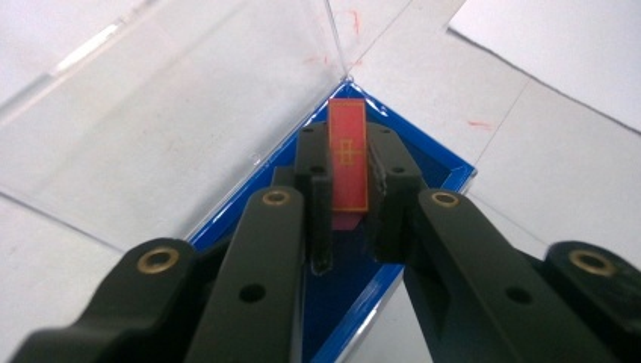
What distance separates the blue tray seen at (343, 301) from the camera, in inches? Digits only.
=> 5.6
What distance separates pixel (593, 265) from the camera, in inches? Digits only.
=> 2.5
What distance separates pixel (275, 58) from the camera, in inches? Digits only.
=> 8.0
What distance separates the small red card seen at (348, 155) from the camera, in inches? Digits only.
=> 4.1
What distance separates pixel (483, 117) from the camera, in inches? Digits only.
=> 7.5
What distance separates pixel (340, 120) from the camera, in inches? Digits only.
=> 4.2
